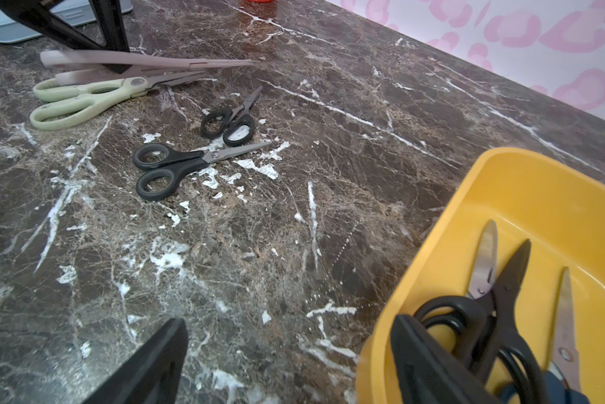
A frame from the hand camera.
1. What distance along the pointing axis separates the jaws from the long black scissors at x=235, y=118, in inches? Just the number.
9.4
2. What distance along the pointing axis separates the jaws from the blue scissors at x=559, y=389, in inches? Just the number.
1.1
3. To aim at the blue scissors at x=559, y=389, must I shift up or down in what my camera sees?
down
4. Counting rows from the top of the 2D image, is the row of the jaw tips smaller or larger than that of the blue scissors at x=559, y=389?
smaller
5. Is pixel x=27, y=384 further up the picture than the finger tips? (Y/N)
N
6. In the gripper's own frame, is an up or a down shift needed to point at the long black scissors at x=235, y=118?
up
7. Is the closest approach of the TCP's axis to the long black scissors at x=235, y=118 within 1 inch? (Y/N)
N
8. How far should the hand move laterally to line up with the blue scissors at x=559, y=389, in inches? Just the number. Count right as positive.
+6.8
